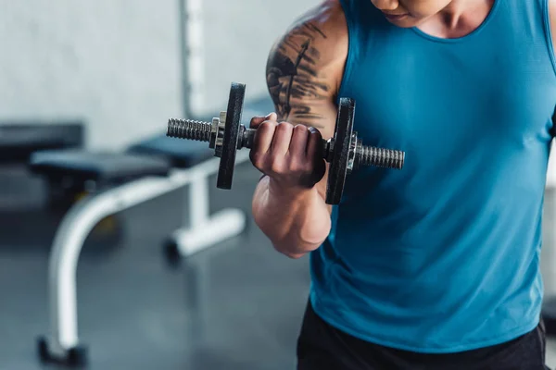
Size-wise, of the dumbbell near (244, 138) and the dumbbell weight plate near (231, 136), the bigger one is the dumbbell.
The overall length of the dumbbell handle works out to 1.0 ft.
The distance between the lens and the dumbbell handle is 4.7 ft.
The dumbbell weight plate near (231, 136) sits 4.6 ft from the camera.
